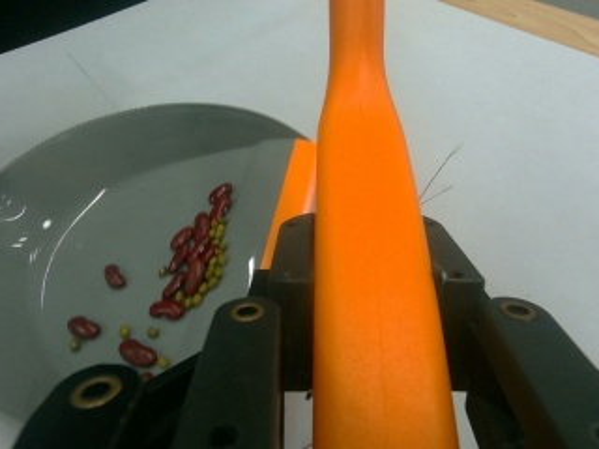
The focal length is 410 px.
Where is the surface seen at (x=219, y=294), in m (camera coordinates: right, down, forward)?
(-0.039, 0.035, 0.205)

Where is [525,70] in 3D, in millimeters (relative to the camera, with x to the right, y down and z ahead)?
(168, -115, 291)

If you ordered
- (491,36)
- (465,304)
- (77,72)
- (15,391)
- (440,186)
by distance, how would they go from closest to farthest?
(465,304) < (15,391) < (440,186) < (491,36) < (77,72)

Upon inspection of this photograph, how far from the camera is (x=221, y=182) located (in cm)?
25.0

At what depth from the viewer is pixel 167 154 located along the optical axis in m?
0.254

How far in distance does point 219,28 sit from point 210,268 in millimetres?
260

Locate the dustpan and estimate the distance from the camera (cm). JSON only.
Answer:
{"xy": [38, 225], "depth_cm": 22.9}

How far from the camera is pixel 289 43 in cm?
34.5

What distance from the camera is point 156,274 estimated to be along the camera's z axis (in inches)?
8.55

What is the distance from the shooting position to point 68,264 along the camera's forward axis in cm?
22.7

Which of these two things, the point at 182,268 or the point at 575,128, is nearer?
the point at 182,268

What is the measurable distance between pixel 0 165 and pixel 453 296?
0.318 meters

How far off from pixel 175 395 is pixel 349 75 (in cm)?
8.7

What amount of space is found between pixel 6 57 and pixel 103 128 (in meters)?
0.231

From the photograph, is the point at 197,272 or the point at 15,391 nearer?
the point at 15,391

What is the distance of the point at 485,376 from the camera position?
6.9cm

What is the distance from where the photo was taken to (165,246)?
0.228m

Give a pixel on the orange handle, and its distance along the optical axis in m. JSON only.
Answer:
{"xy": [365, 188], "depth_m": 0.088}

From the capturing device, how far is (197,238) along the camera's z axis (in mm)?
221
